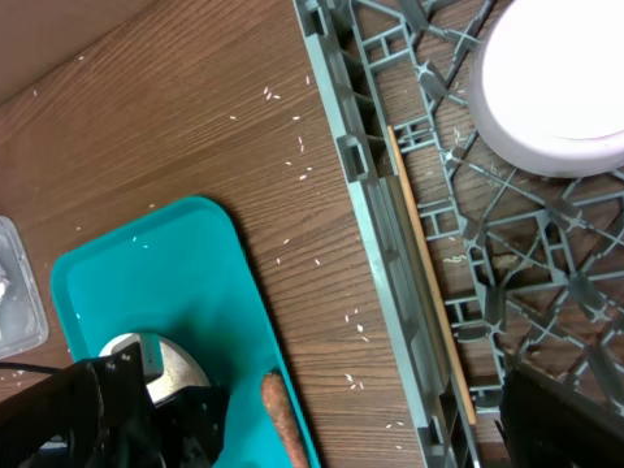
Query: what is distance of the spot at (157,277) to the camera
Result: 46.9 centimeters
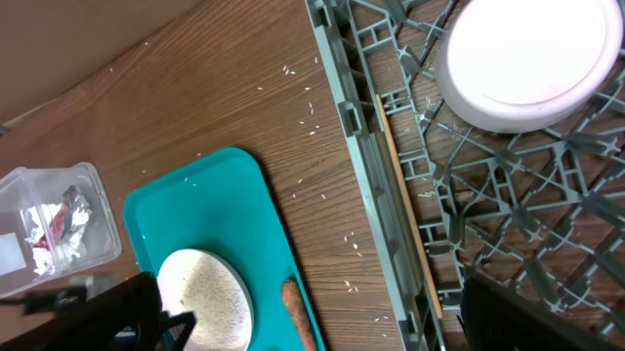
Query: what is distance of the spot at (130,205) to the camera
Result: 53.7 centimeters
